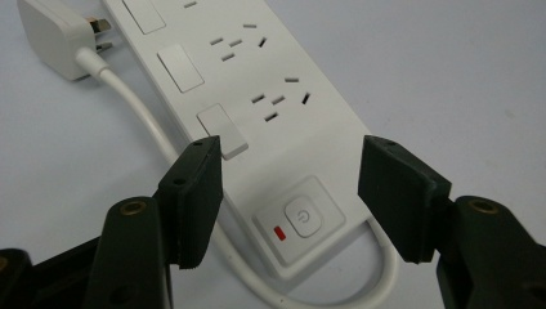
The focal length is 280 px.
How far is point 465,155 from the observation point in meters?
0.187

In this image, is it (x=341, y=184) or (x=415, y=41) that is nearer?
(x=341, y=184)

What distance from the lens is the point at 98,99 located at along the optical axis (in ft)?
0.545

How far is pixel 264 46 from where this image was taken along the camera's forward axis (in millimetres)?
163

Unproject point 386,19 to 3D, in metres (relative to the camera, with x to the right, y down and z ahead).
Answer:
(0.090, -0.107, 0.220)

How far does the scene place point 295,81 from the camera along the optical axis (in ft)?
0.517

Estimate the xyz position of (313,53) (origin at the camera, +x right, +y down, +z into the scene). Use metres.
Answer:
(0.029, -0.072, 0.198)

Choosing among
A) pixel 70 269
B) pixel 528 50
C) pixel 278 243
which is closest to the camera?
pixel 70 269

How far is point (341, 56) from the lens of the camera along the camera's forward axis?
201 mm

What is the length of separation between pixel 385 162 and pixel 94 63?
0.504 feet

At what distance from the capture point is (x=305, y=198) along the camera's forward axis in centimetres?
13.4

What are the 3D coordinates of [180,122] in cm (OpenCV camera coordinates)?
(-4.7, -1.6, 14.2)

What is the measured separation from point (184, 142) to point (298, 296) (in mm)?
104

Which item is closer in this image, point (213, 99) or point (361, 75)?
point (213, 99)

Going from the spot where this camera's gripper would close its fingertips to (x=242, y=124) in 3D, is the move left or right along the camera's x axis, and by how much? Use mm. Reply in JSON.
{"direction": "left", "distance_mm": 26}

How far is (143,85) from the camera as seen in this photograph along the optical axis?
17.4 cm

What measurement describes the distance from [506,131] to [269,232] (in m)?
0.191

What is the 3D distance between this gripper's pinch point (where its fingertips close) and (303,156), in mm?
31

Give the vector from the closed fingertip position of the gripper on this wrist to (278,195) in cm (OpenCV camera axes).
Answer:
(-0.7, 1.7, 2.2)

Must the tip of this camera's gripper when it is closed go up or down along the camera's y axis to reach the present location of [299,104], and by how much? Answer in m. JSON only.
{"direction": "up", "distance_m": 0.029}

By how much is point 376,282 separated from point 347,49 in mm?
156

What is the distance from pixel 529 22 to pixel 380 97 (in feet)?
0.574

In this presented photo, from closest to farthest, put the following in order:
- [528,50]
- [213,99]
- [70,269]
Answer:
[70,269]
[213,99]
[528,50]

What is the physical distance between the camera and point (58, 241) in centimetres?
13.8

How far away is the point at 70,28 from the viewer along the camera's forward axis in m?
0.141

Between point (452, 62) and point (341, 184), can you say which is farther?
point (452, 62)

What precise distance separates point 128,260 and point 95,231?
0.354 feet
